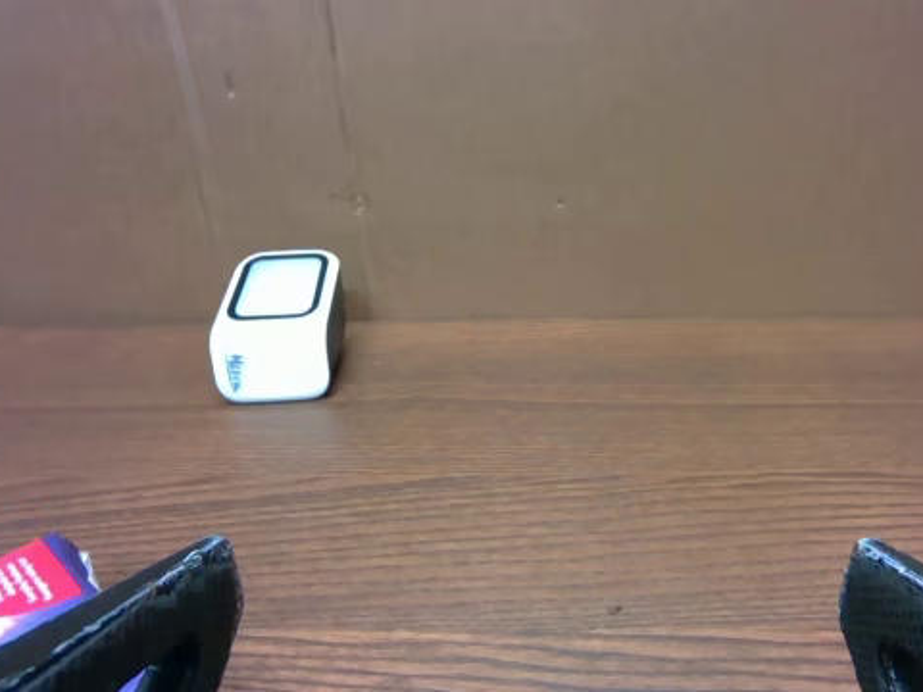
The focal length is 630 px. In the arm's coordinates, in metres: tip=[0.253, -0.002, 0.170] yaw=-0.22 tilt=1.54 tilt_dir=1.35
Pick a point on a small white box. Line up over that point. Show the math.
Small white box: pixel (279, 325)
Spot straight below the gripper: below the image
Error right in the image ≈ -0.204 m
Error up in the image ≈ 0.369 m
Image right, in the arm's axes = (cos(yaw), sin(yaw)) = (cos(-0.22), sin(-0.22)) = (0.976, -0.218)
Image up, in the arm's axes = (-sin(yaw), cos(yaw)) = (0.218, 0.976)
Move = error right × image right + error up × image up = -0.204 × (0.976, -0.218) + 0.369 × (0.218, 0.976) = (-0.119, 0.405) m
New position = tip + move = (0.253, -0.002) + (-0.119, 0.405) = (0.134, 0.403) m
Length of the move = √((-0.119)² + 0.405²) = 0.422 m
Lined up before moving (within 0.02 m)? 0.422 ≥ 0.02, so no
